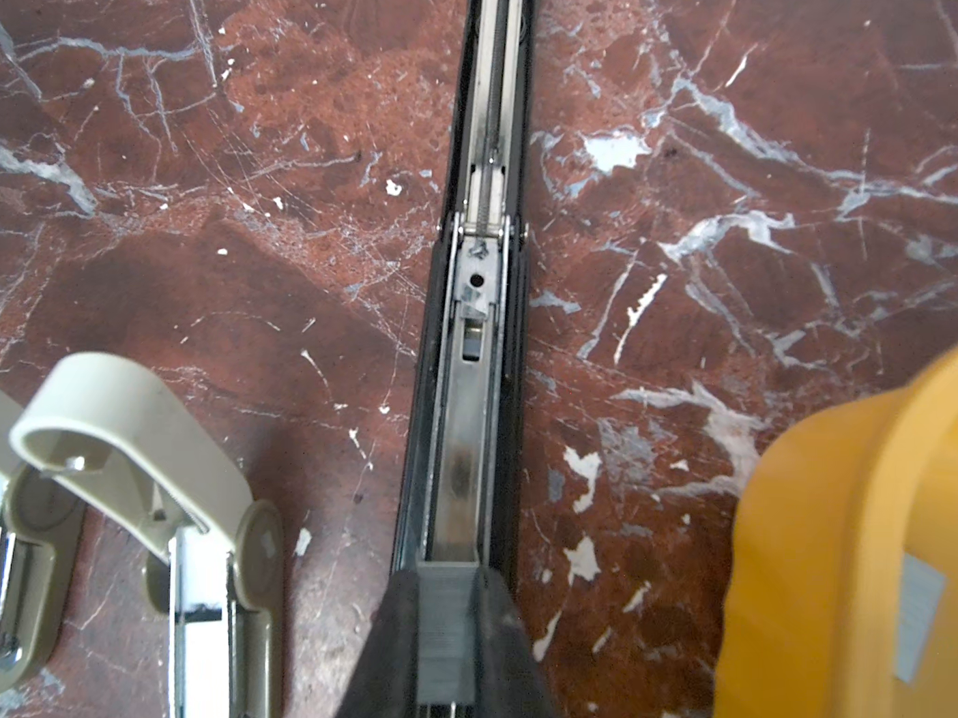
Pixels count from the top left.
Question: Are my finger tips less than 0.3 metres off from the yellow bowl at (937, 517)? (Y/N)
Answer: Y.

